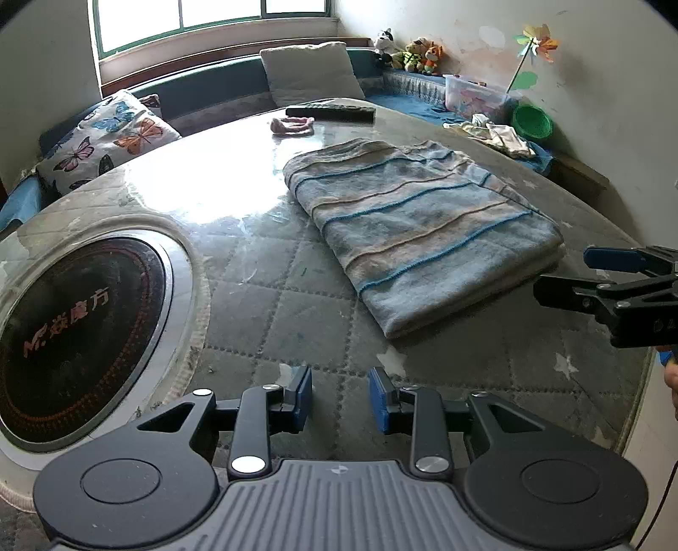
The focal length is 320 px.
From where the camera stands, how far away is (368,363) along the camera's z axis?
184mm

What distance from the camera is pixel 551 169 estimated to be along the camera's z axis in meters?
1.282

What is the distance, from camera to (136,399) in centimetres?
15.7

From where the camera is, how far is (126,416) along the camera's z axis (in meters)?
0.148

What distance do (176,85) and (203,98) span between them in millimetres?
192

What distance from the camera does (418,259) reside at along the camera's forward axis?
0.712 feet

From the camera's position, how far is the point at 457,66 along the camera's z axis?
162.3cm

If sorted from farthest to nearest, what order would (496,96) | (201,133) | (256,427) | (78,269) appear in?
1. (496,96)
2. (201,133)
3. (78,269)
4. (256,427)

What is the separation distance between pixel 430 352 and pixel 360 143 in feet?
0.783

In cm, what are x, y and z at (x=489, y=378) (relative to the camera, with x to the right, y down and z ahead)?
(9.2, 5.1, 17.4)

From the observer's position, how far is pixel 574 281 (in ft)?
0.474

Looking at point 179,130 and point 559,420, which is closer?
point 559,420

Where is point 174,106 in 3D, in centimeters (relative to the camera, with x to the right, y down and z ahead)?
(-93.8, -107.3, 134.8)

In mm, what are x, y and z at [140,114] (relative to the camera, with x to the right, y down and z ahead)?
(-977, -888, 1101)

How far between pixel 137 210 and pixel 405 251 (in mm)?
306

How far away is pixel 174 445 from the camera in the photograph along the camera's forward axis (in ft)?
0.200

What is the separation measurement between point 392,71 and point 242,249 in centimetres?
234.5

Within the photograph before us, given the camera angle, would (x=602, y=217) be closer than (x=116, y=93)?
Yes

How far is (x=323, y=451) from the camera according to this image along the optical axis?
0.147 metres

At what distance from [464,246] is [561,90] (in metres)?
1.861

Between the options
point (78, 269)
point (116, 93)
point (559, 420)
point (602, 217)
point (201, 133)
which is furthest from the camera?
point (116, 93)

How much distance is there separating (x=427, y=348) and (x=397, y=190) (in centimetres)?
15.4

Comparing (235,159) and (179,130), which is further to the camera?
(179,130)
